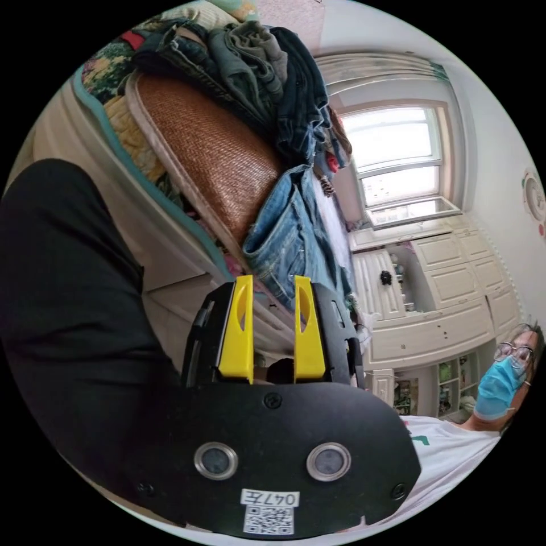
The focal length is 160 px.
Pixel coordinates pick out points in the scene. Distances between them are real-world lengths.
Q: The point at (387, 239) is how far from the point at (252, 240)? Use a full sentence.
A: The estimated distance from the point at (387, 239) to the point at (252, 240) is 3.79 m.
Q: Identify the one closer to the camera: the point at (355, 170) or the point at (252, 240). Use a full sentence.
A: Of the point at (252, 240) and the point at (355, 170), the one nearer the lens is the point at (252, 240).
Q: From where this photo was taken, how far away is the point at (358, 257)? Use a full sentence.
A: The distance between the camera and the point at (358, 257) comes out to 3.35 m.
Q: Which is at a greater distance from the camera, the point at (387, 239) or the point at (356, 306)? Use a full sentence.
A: From the camera's viewpoint, the farther of the point at (387, 239) and the point at (356, 306) is the point at (387, 239).
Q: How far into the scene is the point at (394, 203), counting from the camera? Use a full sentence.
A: The distance from the camera to the point at (394, 203) is 3.19 m.
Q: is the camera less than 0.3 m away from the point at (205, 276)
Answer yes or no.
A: no
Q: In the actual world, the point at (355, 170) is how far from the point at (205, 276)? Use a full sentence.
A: As the crow flies, the point at (355, 170) to the point at (205, 276) is 3.77 m.
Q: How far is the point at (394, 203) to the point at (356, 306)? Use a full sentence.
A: The actual distance between the point at (394, 203) and the point at (356, 306) is close to 3.26 m.
